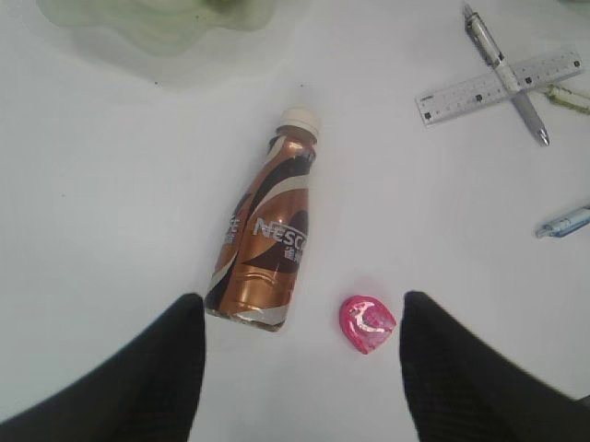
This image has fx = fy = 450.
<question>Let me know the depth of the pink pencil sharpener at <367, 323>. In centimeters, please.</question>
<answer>34.6 centimeters</answer>
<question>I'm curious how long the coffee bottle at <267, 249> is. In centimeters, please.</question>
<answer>16.2 centimeters</answer>
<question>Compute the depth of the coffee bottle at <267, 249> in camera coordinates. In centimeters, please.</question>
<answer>29.9 centimeters</answer>
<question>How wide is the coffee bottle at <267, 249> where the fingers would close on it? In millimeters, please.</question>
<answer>52 millimeters</answer>
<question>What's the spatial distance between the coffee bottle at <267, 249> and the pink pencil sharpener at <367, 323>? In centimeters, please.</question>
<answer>10.6 centimeters</answer>
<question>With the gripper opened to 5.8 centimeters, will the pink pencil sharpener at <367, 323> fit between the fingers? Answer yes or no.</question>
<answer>Yes</answer>
